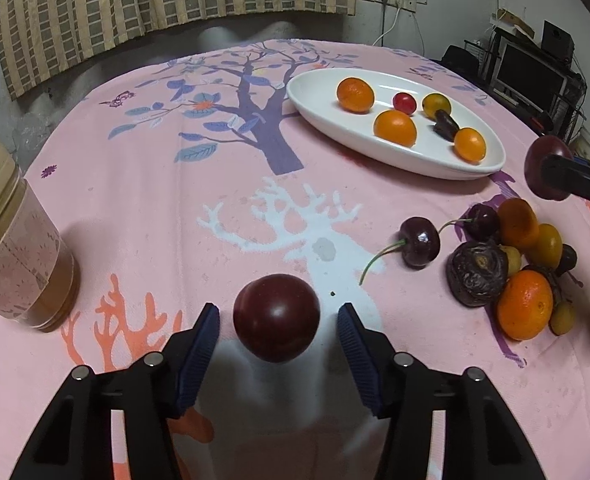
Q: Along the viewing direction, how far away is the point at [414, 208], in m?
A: The point at [414, 208] is at a depth of 0.178 metres.
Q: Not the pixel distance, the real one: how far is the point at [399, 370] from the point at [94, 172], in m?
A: distance from the point at [399, 370] to the point at [94, 172] is roughly 0.285 metres
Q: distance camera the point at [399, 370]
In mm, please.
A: From where the picture was taken, the point at [399, 370] is about 69 millimetres away.
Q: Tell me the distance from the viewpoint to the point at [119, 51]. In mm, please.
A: The distance between the lens and the point at [119, 51] is 610 millimetres.
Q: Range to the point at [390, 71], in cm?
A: Along the camera's viewing axis, the point at [390, 71] is 42.2 centimetres out.
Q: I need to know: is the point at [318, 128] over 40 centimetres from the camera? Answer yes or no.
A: No
